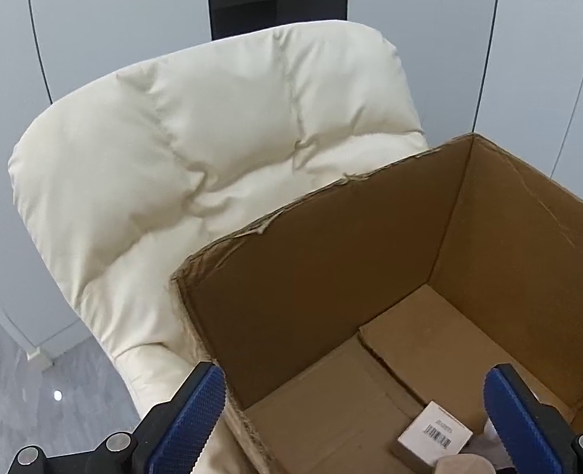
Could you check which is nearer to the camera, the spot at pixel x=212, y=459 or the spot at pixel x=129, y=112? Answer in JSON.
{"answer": "spot at pixel x=212, y=459"}

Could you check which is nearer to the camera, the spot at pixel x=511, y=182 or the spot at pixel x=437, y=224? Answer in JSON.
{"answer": "spot at pixel x=511, y=182"}

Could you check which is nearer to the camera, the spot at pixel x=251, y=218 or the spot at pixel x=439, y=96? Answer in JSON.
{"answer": "spot at pixel x=251, y=218"}

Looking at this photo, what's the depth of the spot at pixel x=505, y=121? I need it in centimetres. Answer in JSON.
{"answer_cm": 126.5}

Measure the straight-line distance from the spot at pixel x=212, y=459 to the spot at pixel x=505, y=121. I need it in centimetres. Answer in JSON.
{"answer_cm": 155.6}

